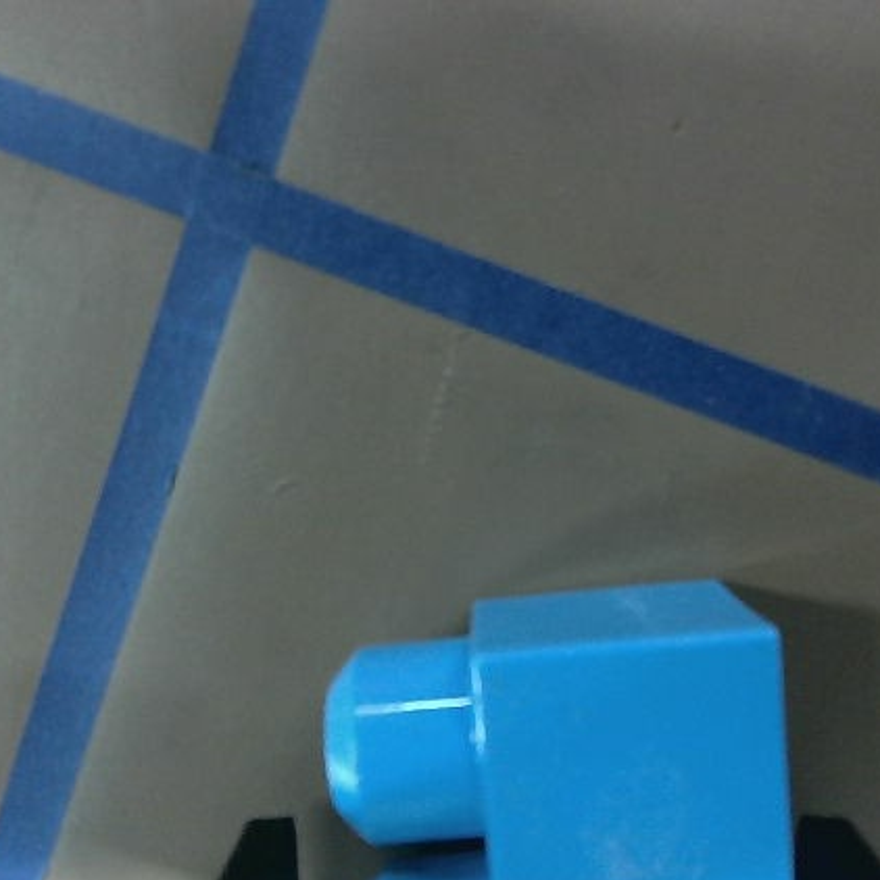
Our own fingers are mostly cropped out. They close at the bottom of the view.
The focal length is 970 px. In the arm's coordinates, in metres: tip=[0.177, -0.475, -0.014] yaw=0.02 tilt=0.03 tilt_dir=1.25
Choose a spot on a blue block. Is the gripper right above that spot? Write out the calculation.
Blue block: at (597, 735)
Where the gripper would land: (555, 851)
Gap right in the image: about 0.003 m
Gap up in the image: about 0.032 m
Image right, in the arm's axes = (cos(yaw), sin(yaw)) = (cos(0.02), sin(0.02)) = (1.000, 0.020)
Image up, in the arm's axes = (-sin(yaw), cos(yaw)) = (-0.020, 1.000)
Move = gap right * image right + gap up * image up = 0.003 * (1.000, 0.020) + 0.032 * (-0.020, 1.000) = (0.002, 0.032) m
Goal = tip + move = (0.177, -0.475) + (0.002, 0.032) = (0.179, -0.443) m
Length of the move = sqrt(0.002^2 + 0.032^2) = 0.032 m
Lined up (within 0.02 m)? 0.032 >= 0.02, so no
